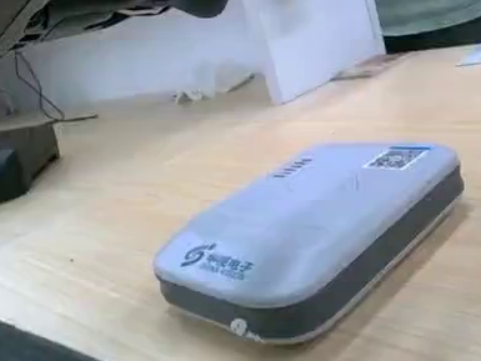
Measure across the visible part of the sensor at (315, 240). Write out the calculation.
Real size ≈ 12.8 cm
Edges: (190, 314), (458, 156)
Apparent size = √((458 − 190)² + (314 − 156)²) = 311 px
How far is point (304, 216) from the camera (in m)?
0.21
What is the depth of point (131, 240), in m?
0.30
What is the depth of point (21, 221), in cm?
40.2
